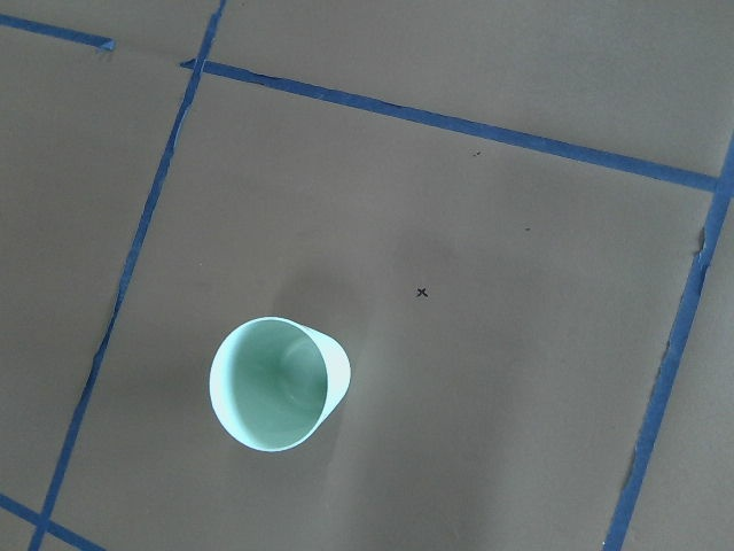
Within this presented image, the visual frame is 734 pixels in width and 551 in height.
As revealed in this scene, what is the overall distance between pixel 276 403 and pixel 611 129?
0.975ft

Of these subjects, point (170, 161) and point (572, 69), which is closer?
point (572, 69)

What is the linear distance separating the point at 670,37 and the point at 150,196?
402 mm

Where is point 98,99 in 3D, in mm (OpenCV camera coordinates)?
(-234, -151, 458)

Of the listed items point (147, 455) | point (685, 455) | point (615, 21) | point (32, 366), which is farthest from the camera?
point (32, 366)

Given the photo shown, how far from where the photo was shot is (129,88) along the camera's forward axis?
452 mm

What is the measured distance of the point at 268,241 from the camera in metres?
0.408

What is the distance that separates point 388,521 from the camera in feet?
1.200

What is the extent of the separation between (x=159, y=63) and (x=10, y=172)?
6.68 inches

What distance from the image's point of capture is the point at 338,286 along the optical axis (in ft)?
1.283

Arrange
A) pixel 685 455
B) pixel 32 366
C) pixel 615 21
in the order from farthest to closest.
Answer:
pixel 32 366, pixel 615 21, pixel 685 455

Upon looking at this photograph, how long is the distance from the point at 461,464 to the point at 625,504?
0.103 meters

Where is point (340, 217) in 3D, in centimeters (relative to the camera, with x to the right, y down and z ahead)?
(-2.1, -4.2, 39.6)

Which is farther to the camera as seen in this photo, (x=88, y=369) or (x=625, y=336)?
(x=88, y=369)

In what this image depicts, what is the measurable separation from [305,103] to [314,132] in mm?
25

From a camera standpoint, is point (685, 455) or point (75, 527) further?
point (75, 527)

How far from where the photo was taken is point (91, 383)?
43.1 cm

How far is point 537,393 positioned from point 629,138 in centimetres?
18.1

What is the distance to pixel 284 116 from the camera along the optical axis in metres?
0.415

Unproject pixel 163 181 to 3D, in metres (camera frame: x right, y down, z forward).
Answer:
(-0.168, -0.075, 0.435)

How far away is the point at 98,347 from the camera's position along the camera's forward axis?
17.06 inches

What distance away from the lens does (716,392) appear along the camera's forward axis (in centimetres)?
32.8

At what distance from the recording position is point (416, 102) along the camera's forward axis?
391 millimetres
